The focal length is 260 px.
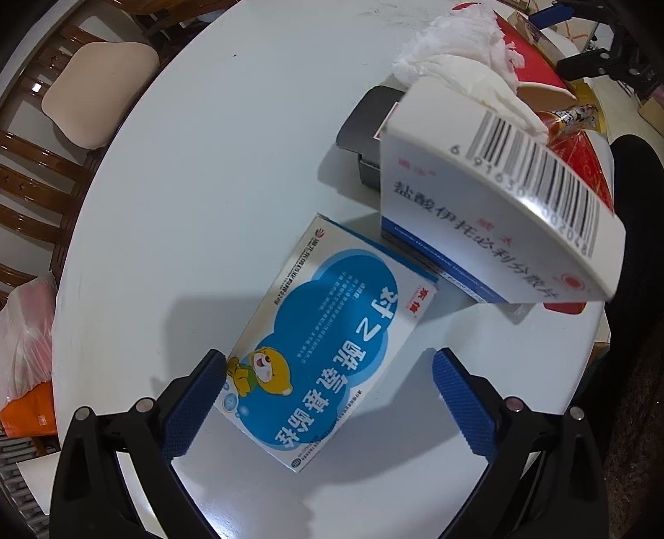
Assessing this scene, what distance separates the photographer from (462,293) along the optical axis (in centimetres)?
11.3

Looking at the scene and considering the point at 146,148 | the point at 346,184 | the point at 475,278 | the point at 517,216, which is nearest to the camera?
the point at 517,216

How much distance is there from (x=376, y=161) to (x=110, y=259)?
0.706 ft

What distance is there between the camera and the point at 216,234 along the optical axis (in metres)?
0.139

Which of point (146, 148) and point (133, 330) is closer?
point (133, 330)

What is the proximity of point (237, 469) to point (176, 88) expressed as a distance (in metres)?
0.328

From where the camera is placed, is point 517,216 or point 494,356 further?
point 494,356

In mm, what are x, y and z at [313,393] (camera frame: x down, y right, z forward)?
(52, -8, 99)

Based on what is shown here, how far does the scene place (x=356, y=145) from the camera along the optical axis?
0.104 meters

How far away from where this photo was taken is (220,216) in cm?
14.1

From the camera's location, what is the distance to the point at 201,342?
132mm

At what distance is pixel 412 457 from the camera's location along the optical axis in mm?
105

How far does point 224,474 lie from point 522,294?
7.53 inches

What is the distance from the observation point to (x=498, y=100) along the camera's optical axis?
0.075 m

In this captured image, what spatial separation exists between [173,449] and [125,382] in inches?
5.74

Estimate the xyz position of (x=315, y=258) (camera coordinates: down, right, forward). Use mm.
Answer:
(-4, -7, 106)

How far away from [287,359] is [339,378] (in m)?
0.023

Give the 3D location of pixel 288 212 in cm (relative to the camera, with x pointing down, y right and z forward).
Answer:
(-3.1, -2.3, 13.3)

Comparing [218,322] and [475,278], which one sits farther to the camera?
[218,322]

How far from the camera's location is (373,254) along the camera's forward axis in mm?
101

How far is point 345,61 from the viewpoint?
0.143 meters

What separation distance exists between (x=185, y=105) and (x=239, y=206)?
135 millimetres

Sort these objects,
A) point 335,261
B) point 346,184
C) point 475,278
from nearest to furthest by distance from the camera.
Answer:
point 475,278, point 335,261, point 346,184
